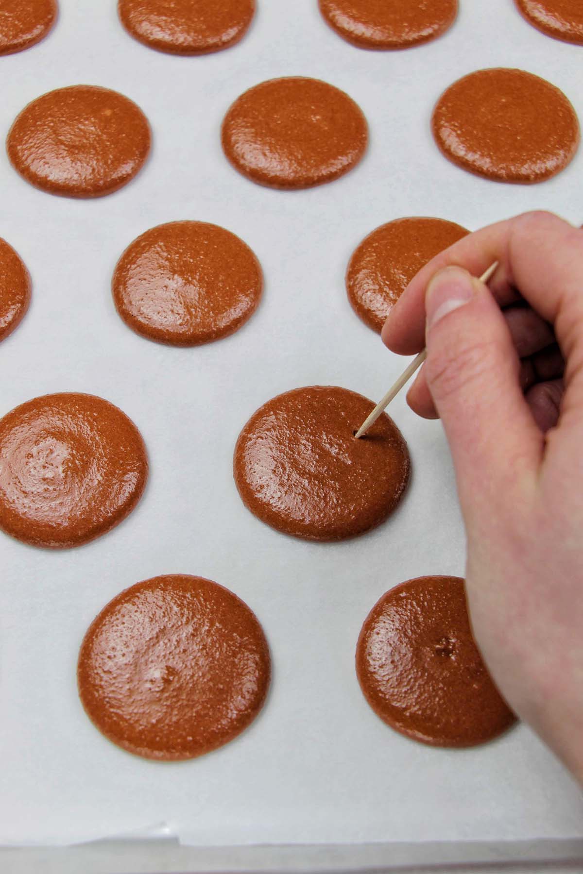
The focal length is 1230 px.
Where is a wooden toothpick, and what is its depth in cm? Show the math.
Position in the image: (407, 375)
Edges: (356, 438), (496, 261)
Span in the image = sqrt((496 - 356)^2 + (438 - 261)^2) = 226 px
Actual span: about 5.3 cm
Depth = focal length * actual span / span in the image = 1230 * 5.3 / 226 = 28.8 cm
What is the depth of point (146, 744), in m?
0.280
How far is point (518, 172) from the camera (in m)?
0.362
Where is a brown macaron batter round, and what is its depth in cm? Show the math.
Position in the image: (173, 667)
Edges: (82, 702), (264, 635)
Span in the image = sqrt((264 - 82)^2 + (702 - 635)^2) = 194 px
Actual span: about 4.5 cm
Depth = focal length * actual span / span in the image = 1230 * 4.5 / 194 = 28.5 cm
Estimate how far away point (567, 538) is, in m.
0.232
